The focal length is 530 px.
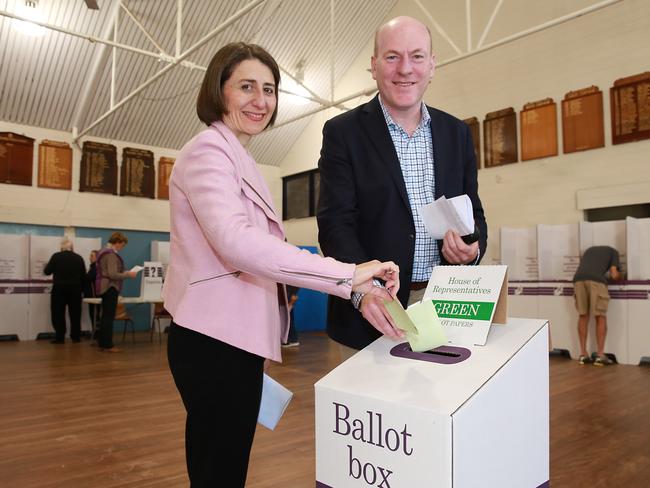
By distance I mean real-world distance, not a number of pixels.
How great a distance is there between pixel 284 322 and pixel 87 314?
9.50 m

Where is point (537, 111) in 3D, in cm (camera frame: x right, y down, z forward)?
(314, -196, 780)

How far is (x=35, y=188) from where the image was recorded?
31.6ft

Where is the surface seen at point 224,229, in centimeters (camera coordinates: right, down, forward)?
(-19, -3, 102)

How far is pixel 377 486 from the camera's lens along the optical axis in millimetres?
920

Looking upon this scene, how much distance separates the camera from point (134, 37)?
8.88 metres

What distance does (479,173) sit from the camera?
8.48 m

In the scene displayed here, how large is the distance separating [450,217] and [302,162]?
11.0 meters

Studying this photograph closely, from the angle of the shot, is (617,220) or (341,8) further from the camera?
(341,8)

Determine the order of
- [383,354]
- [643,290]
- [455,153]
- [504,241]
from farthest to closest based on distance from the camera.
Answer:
[504,241], [643,290], [455,153], [383,354]

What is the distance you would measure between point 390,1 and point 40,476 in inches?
396

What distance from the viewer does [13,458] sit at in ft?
9.36

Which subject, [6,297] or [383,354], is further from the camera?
[6,297]

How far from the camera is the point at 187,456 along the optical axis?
1.21 meters

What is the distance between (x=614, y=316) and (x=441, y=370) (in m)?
6.47

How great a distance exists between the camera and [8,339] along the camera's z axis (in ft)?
29.4

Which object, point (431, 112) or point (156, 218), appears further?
point (156, 218)

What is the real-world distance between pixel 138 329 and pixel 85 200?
8.95 ft

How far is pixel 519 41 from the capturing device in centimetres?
805

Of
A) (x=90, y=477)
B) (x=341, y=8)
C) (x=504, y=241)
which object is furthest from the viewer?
(x=341, y=8)

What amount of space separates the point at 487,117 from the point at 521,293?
2.90 meters

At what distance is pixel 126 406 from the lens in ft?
13.4

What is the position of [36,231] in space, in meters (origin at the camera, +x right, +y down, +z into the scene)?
(-5.27, -0.23, 9.64)
